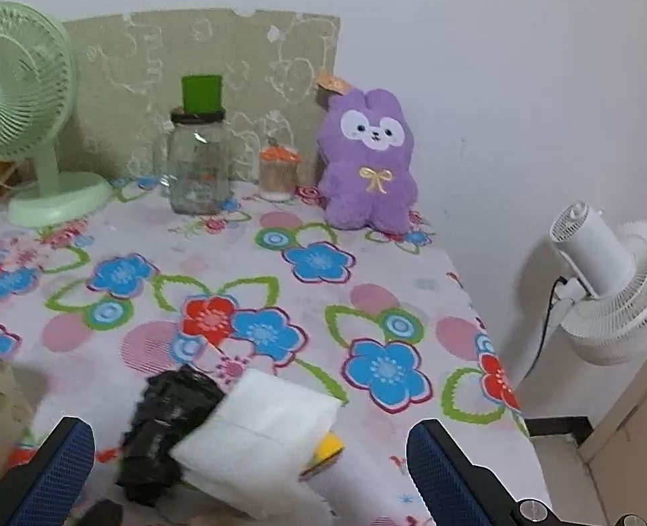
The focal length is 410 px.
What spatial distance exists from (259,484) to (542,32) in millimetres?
746

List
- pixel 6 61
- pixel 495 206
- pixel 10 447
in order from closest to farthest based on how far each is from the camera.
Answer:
1. pixel 10 447
2. pixel 6 61
3. pixel 495 206

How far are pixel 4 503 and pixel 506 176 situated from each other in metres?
0.781

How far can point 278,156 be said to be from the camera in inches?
21.45

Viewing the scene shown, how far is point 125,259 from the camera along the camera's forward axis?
1.403ft

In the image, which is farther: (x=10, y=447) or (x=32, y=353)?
(x=32, y=353)

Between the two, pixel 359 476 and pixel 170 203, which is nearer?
pixel 359 476

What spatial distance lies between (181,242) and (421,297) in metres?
0.285

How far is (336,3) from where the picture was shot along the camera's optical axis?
20.80 inches

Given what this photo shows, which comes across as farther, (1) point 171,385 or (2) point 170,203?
(2) point 170,203

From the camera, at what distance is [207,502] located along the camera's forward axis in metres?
0.217

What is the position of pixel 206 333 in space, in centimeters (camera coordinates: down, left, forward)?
(6.2, 10.3, 34.8)

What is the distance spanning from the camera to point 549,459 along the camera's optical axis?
3.625 ft

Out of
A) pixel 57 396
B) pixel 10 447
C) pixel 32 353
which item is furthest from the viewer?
pixel 32 353

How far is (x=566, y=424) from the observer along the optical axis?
3.824 ft

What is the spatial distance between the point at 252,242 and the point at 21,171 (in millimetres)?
500

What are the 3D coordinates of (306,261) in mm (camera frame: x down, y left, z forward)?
(-1, 19, 472)

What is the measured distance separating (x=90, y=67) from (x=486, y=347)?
2.231 ft

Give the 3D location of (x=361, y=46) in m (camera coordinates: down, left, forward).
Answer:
(-0.330, -0.071, 0.567)

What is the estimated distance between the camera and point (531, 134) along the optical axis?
647 millimetres

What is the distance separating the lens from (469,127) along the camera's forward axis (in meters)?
0.641

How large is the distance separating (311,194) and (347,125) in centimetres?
13.5

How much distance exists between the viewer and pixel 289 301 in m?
0.405
